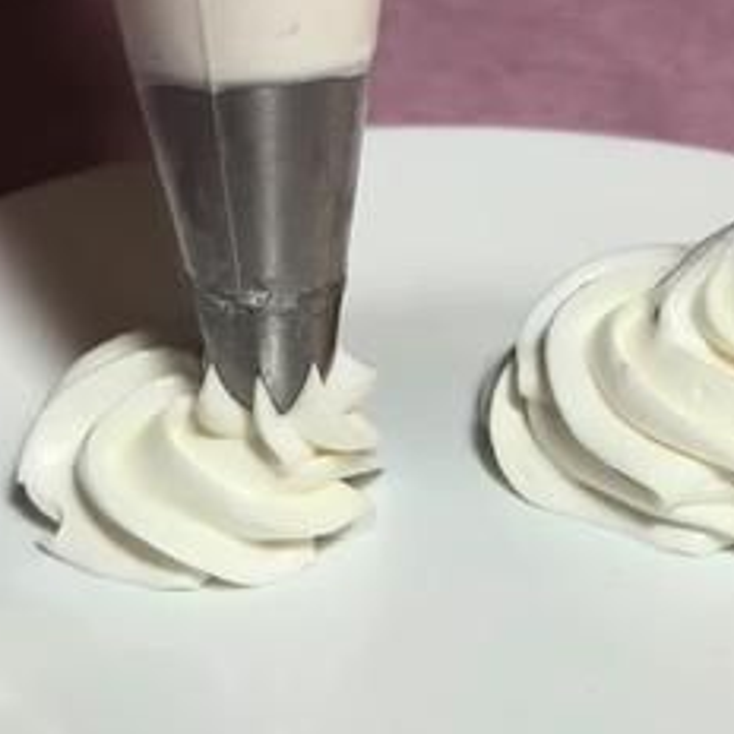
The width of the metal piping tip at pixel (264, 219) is 2.4 centimetres.
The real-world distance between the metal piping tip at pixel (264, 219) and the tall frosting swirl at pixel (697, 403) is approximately 6.7 centimetres.
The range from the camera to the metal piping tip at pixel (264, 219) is 49.0 centimetres.
